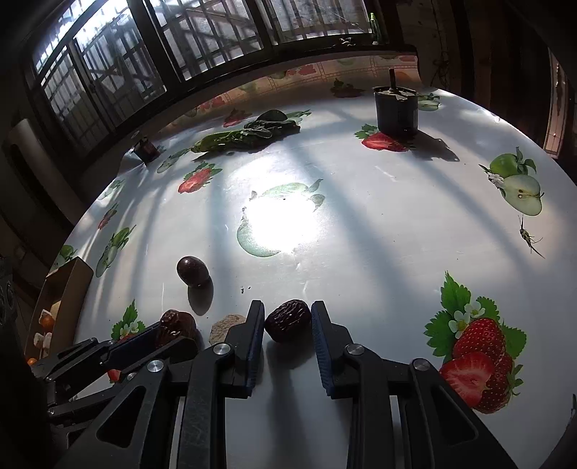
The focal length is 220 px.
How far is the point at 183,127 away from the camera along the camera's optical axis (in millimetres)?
520

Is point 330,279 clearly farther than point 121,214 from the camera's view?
No

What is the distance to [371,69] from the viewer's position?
355 mm

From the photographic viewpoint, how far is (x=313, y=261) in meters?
0.154

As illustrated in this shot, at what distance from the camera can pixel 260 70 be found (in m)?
0.844

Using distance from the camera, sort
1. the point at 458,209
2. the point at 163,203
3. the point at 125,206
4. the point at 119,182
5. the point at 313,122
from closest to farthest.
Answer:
the point at 458,209, the point at 163,203, the point at 313,122, the point at 125,206, the point at 119,182

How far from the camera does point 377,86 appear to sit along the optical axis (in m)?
0.374

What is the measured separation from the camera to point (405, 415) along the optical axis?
5.3 centimetres

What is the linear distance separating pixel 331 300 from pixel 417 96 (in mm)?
266

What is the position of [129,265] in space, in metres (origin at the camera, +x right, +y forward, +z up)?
(-0.188, 0.219, -0.020)

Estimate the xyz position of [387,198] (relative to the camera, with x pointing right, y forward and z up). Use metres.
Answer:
(0.087, 0.171, 0.043)

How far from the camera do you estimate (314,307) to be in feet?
0.376

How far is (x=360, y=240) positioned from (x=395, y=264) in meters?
0.032

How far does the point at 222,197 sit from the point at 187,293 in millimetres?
121

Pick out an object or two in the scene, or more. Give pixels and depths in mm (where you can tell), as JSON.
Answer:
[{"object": "dark round fruit", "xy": [192, 271], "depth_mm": 156}, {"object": "darker brown date", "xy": [287, 321], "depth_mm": 115}, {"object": "cardboard box", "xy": [65, 299]}, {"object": "beige crumbly block", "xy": [227, 327]}]

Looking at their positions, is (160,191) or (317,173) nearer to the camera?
(317,173)

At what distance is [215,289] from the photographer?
0.162 meters

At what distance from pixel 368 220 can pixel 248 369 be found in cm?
13.7
